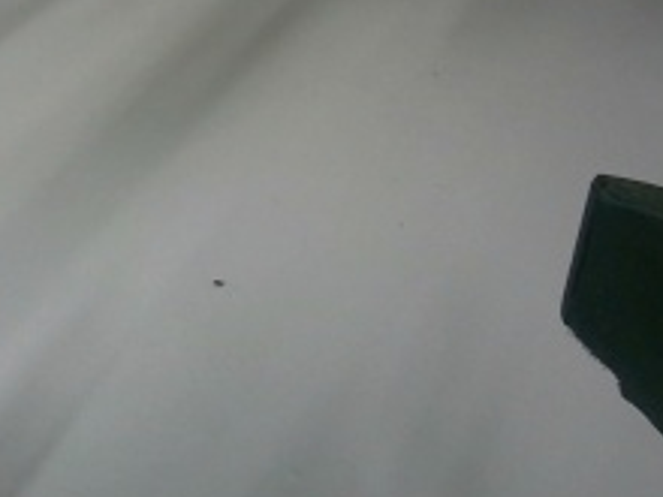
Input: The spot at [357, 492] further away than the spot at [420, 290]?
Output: no
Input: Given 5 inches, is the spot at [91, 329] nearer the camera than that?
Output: no
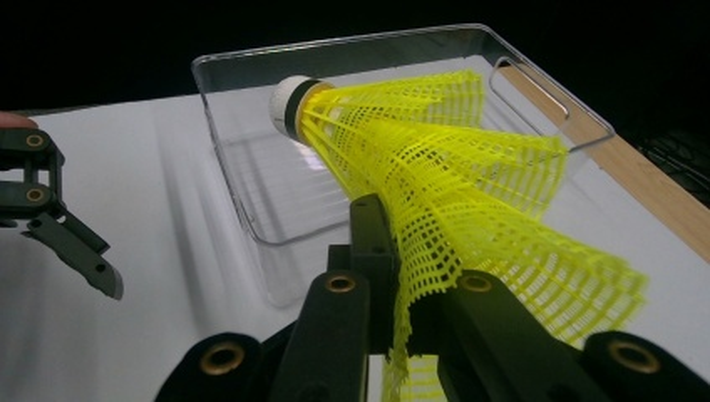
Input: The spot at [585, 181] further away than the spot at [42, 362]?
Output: yes
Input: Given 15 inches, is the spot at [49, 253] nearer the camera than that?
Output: yes
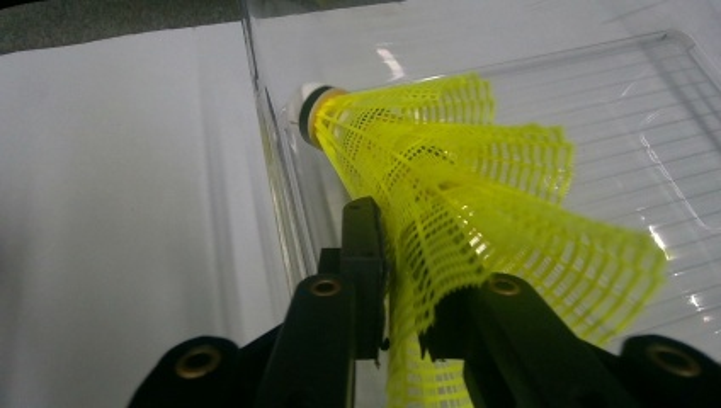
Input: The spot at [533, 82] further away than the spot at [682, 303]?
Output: yes
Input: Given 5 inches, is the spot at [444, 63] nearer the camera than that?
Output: no
